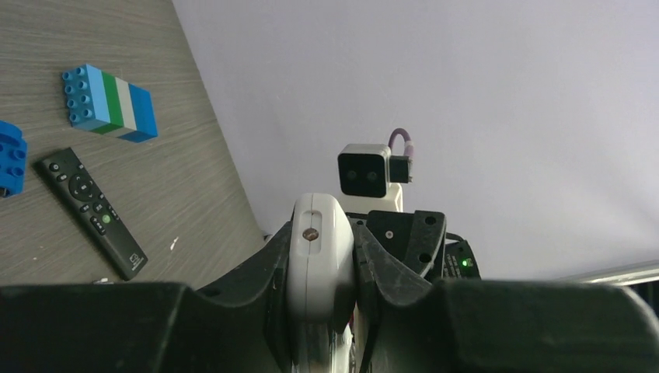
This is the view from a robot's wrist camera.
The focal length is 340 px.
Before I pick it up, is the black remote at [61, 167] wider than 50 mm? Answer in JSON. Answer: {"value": false}
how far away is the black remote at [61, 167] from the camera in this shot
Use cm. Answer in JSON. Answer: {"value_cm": 32.4}
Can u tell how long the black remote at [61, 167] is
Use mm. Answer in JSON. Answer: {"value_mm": 150}
